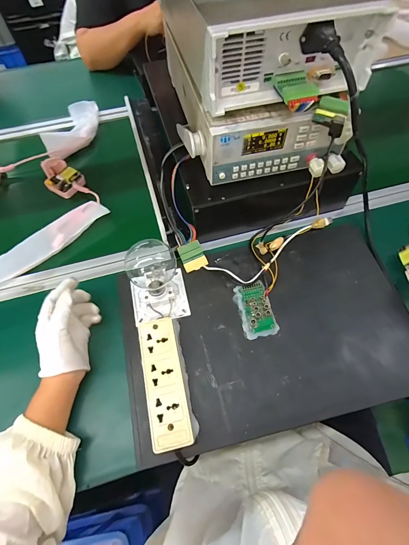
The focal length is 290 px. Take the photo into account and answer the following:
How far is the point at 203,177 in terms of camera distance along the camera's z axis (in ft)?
1.527

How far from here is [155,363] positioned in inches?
15.88

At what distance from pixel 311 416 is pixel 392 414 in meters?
0.872

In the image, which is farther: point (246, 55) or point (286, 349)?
point (286, 349)

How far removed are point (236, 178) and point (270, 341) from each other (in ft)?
0.842

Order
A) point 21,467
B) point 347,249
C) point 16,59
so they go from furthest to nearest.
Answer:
point 16,59
point 347,249
point 21,467

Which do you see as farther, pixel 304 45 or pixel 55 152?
pixel 55 152

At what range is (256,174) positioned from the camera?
45.1 cm

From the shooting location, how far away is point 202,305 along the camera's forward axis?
1.547 ft

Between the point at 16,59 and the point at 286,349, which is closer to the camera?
the point at 286,349

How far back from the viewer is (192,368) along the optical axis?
42.5 cm

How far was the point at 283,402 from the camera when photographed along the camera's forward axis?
15.81 inches

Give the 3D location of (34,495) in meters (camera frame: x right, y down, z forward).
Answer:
(-0.188, 0.248, 0.320)

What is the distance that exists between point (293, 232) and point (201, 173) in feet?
0.642

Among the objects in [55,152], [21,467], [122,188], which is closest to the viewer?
[21,467]

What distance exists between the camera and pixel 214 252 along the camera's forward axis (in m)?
0.527

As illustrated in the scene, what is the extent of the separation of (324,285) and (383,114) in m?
1.315

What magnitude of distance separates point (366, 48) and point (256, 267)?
326 mm

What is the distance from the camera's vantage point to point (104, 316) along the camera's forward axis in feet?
1.527

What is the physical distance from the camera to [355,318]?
0.458 metres

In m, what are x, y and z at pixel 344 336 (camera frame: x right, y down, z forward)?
(0.216, 0.099, 0.447)

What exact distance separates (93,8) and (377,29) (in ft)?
2.800

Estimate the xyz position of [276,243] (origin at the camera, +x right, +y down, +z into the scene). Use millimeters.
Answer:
(127, -52, 509)
